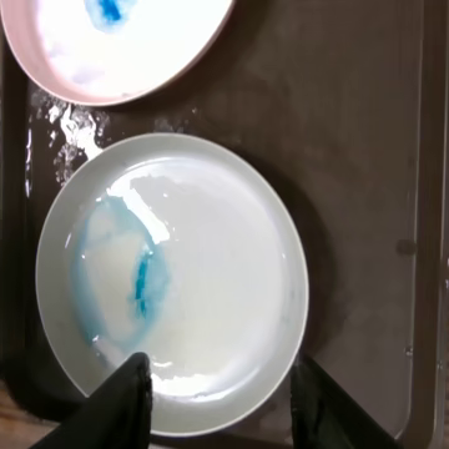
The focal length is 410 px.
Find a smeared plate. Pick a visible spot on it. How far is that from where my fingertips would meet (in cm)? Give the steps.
Where the fingertips would meet: pixel (220, 371), depth ≈ 9.5 cm
Smeared plate: pixel (172, 272), depth ≈ 26.5 cm
Forward = object depth − fingertip depth = 26.5 − 9.5 = 17.0 cm
Right of the fingertips ≈ -3.1 cm
Down from the fingertips ≈ -0.2 cm
Straight-line distance = √(forward² + right² + down²) = √(17.0² + (-3.1)² + (-0.2)²) = 17.3 cm
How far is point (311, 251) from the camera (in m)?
0.237
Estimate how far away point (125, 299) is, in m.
0.276
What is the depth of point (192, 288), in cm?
26.0
